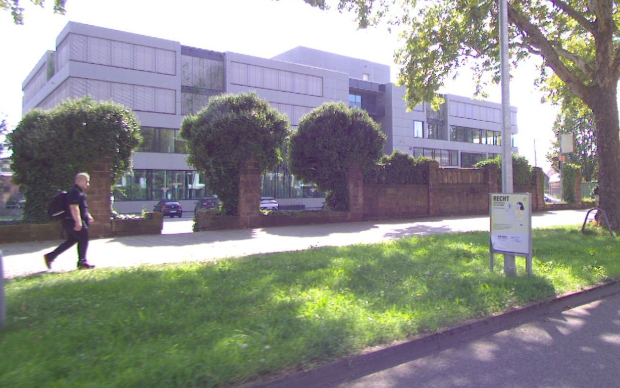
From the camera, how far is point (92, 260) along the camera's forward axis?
9.58m

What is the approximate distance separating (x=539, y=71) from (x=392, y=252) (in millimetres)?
15671

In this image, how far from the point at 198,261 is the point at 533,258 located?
5699mm

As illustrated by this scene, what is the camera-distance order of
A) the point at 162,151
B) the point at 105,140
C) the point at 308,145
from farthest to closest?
the point at 162,151 > the point at 308,145 > the point at 105,140

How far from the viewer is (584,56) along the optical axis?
48.8ft

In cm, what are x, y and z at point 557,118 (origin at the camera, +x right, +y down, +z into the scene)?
(3039, -893, 5897)

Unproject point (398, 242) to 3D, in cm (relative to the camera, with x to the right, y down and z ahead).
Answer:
(201, 106, 1127)

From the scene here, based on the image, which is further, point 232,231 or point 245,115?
point 245,115

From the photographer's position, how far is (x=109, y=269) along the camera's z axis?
325 inches

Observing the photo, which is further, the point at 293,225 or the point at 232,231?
the point at 293,225

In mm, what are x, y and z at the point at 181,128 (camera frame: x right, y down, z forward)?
(-4354, -2176, 17548)

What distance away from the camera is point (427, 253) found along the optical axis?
8.97m

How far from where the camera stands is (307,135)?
20.0 meters

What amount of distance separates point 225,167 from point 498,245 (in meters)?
11.3

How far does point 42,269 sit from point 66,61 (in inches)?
1668

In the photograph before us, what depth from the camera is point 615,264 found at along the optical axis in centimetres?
749

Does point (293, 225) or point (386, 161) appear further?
point (386, 161)

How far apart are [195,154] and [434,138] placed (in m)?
60.6

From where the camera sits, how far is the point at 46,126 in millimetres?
13733

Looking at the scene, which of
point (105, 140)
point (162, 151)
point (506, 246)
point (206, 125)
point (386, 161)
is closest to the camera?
point (506, 246)

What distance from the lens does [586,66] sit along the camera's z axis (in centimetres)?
1445

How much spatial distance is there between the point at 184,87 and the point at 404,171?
3593 centimetres

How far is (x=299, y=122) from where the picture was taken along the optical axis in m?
19.5
